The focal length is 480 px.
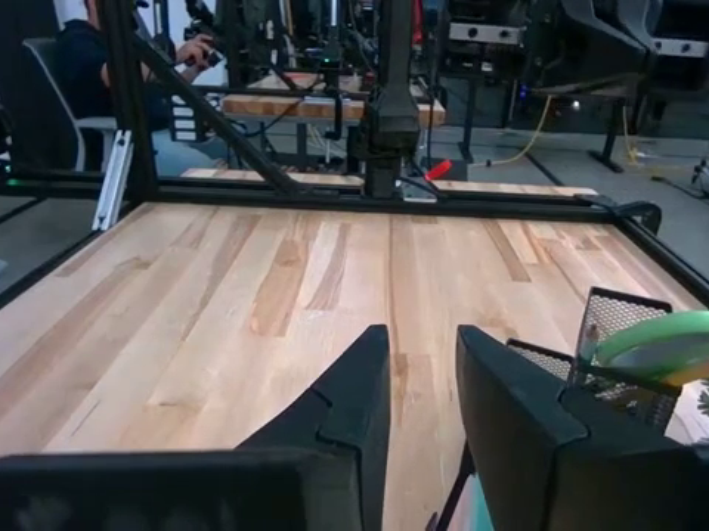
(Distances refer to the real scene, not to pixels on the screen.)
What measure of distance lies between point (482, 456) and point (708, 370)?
7.70 inches

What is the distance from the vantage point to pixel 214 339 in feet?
1.433

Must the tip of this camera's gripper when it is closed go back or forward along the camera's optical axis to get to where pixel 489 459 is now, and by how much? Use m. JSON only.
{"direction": "back", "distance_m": 0.023}

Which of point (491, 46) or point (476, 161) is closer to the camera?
point (491, 46)

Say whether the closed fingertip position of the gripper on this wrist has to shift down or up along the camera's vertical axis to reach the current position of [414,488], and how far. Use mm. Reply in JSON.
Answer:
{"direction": "down", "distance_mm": 122}

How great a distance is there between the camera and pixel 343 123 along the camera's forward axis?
1640mm

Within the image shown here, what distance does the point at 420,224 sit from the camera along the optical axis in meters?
0.692

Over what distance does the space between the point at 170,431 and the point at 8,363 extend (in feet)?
0.551

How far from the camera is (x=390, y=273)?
1.830ft

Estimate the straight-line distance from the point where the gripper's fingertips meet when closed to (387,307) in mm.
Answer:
384

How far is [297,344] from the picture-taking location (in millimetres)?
434

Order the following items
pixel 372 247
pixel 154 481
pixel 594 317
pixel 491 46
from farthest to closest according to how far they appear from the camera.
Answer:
pixel 372 247 > pixel 594 317 > pixel 491 46 > pixel 154 481

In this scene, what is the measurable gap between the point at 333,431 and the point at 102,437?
1.094 ft

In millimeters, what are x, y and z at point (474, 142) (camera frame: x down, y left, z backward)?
(-1122, -1100, -4317)

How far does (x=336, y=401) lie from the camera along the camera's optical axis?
2.76 inches

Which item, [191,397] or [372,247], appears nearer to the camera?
[191,397]

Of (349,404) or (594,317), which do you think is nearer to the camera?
(349,404)

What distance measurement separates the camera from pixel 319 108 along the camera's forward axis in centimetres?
163.9

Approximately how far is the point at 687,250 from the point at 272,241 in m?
2.751

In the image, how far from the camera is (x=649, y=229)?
698 millimetres

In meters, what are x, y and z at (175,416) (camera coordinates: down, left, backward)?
(0.109, 0.128, -0.354)

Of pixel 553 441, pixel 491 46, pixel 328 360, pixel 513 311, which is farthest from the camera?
pixel 513 311

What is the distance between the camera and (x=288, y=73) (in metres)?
2.088

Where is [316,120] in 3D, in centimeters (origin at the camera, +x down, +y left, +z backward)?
(-49.6, 12.5, -165.4)

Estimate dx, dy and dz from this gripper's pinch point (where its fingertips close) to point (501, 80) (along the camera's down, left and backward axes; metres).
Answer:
(-0.138, -0.077, -0.197)

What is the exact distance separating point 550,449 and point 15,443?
1.241 feet

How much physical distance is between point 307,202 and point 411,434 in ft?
1.519
